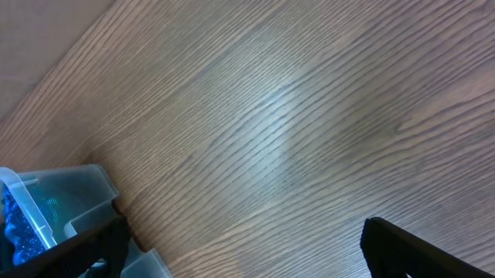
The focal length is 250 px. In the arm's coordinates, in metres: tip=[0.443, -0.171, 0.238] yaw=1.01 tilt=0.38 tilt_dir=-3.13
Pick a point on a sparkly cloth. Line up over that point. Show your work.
Sparkly cloth: pixel (21, 235)
Going straight down, the gripper lands at: (286, 144)
Offset right in the image ≈ -0.309 m
Offset up in the image ≈ -0.106 m
Image right, in the arm's axes = (cos(yaw), sin(yaw)) = (cos(1.01), sin(1.01)) = (0.532, 0.847)
Image up, in the arm's axes = (-sin(yaw), cos(yaw)) = (-0.847, 0.532)
Move = offset right × image right + offset up × image up = -0.309 × (0.532, 0.847) + (-0.106) × (-0.847, 0.532) = (-0.075, -0.318) m
Goal = tip + move = (0.443, -0.171) + (-0.075, -0.318) = (0.368, -0.489) m
Distance to move = √((-0.075)² + (-0.318)²) = 0.327 m
Lined up before moving (within 0.02 m)? 0.327 ≥ 0.02, so no
